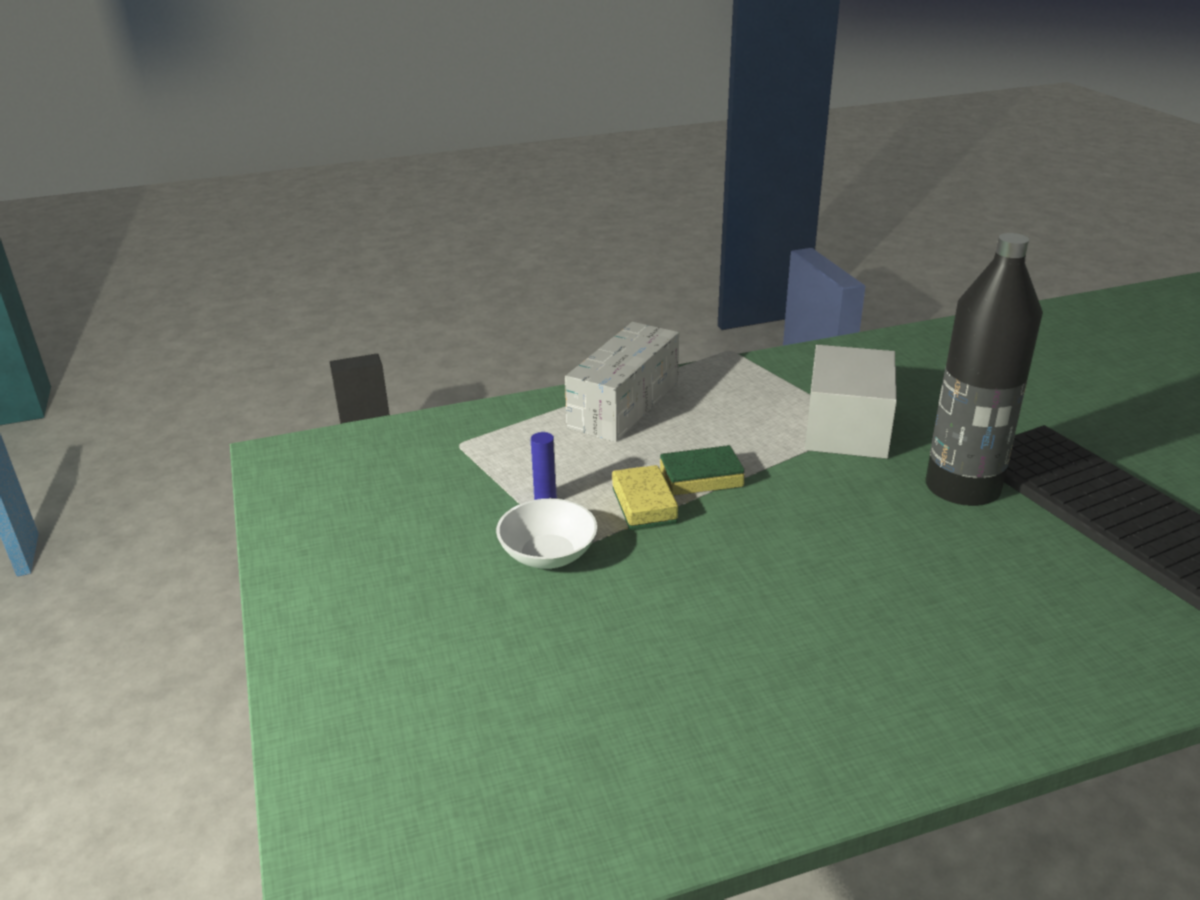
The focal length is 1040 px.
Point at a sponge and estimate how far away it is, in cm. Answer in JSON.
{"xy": [702, 470], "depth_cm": 123.7}
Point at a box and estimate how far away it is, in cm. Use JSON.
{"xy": [851, 401], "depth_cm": 126.6}
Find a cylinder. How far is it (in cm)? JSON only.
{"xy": [543, 465], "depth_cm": 119.3}
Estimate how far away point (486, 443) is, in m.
1.344
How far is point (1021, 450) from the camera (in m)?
1.279
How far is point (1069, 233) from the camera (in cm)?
437.7
